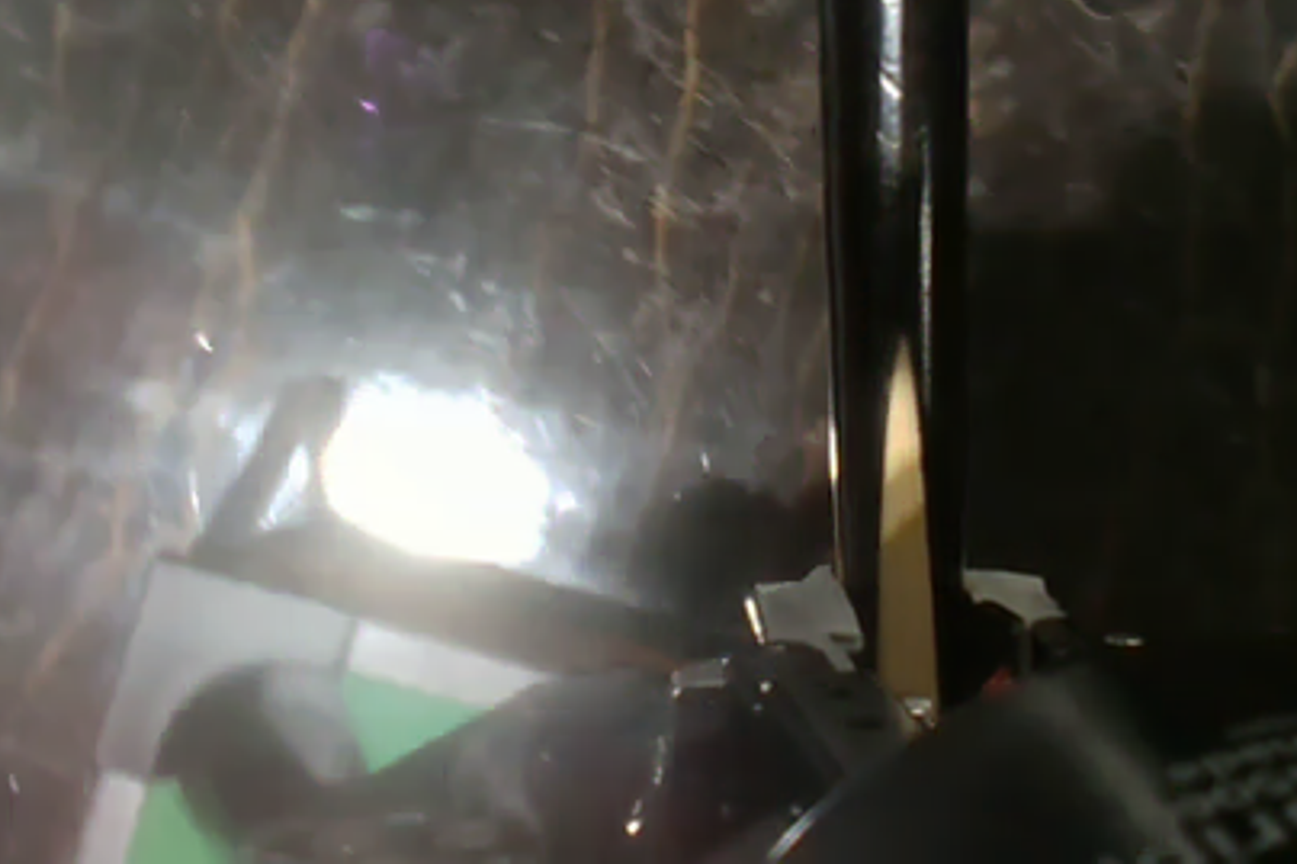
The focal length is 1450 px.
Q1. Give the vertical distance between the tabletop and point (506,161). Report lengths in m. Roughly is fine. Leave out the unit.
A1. 0.00

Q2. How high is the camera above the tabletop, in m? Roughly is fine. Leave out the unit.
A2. 0.34

